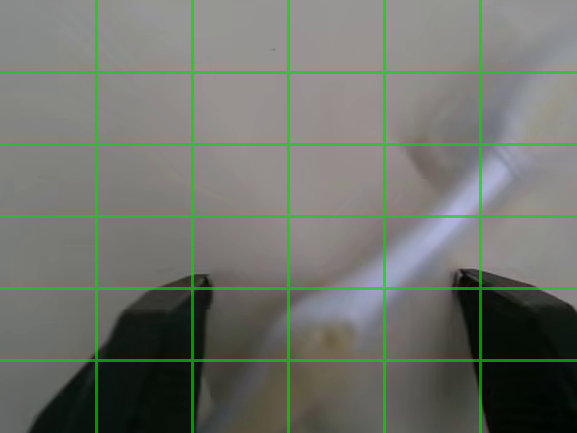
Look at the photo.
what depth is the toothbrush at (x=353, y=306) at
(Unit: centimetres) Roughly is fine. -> 9 cm
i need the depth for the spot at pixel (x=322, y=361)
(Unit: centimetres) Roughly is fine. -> 9 cm
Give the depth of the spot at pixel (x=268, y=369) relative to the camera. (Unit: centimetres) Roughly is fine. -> 9 cm
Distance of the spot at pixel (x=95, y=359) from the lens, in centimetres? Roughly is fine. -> 7 cm
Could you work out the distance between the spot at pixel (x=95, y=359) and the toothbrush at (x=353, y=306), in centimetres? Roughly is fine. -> 4 cm
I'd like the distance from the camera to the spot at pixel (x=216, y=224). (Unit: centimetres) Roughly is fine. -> 11 cm
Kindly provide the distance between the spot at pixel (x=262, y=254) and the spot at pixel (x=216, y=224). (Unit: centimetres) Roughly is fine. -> 1 cm
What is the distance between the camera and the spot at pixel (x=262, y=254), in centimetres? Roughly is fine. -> 10 cm
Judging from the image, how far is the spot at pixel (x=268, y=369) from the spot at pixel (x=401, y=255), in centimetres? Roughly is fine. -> 3 cm
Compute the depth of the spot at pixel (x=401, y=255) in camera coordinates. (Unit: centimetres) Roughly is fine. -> 10 cm
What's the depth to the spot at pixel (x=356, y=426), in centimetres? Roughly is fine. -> 9 cm
